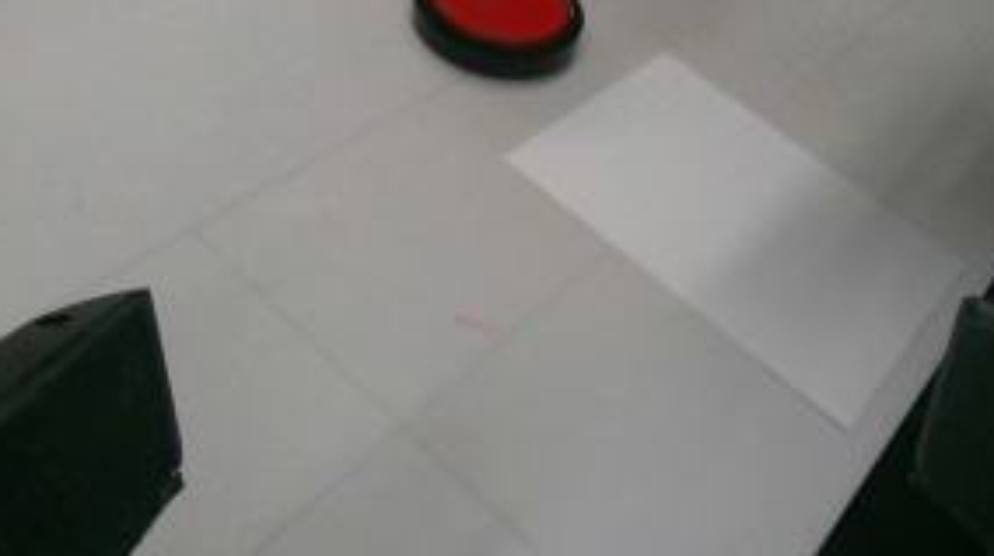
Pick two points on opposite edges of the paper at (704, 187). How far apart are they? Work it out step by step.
Actual size ≈ 14.8 cm
Endpoints: (593, 99), (905, 348)
Apparent size = √((905 - 593)² + (348 - 99)²) = 399 px
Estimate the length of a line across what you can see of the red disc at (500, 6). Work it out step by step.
Actual size ≈ 5.5 cm
Endpoints: (435, 6), (568, 6)
Apparent size = 568 - 435 = 133 px
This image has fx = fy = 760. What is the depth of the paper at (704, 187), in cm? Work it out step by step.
Distance = focal length · actual size / apparent size = 760 · 14.8 / 399 = 28.2 cm
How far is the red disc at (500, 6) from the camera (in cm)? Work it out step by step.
Distance = focal length · actual size / apparent size = 760 · 5.5 / 133 = 31.4 cm
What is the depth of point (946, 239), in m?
0.296
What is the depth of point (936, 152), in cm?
32.4
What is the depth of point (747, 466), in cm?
22.5
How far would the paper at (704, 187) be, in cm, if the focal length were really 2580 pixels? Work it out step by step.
Distance = focal length · actual size / apparent size = 2580 · 14.8 / 399 = 95.7 cm
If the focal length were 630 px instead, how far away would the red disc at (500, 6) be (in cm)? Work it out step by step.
Distance = focal length · actual size / apparent size = 630 · 5.5 / 133 = 26.1 cm
